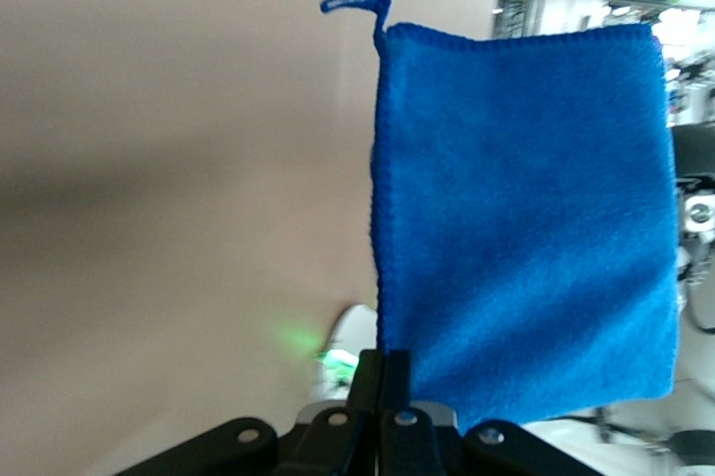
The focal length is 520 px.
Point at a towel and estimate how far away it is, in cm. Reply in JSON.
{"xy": [525, 213], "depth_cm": 18.9}
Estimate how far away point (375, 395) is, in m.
0.131
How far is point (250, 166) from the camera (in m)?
0.625
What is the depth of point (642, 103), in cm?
20.1
